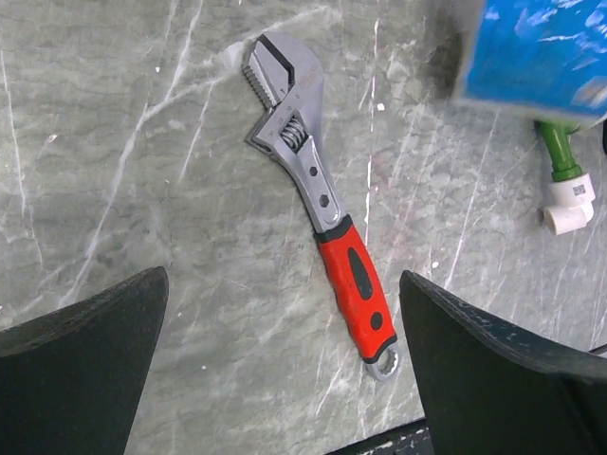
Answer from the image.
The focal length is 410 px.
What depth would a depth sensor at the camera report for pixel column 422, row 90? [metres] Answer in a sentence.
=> The depth of pixel column 422, row 90 is 0.335 meters.
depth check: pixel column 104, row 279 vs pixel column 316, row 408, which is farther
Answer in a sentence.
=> Looking at pixel column 104, row 279 and pixel column 316, row 408, the one further back is pixel column 316, row 408.
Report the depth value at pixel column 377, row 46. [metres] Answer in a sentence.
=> From the lens, pixel column 377, row 46 is about 0.303 meters away.
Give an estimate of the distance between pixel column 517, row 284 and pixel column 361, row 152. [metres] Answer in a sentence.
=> Going straight from pixel column 517, row 284 to pixel column 361, row 152 covers 0.265 meters.
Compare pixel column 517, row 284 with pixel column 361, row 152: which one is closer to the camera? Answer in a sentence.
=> Looking at pixel column 517, row 284 and pixel column 361, row 152, what sits nearer the lens is pixel column 361, row 152.
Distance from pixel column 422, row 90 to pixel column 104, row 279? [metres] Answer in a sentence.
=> Pixel column 104, row 279 and pixel column 422, row 90 are 0.274 meters apart.
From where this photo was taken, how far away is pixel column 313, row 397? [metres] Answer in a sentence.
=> The estimated depth of pixel column 313, row 397 from the camera is 0.284 meters.
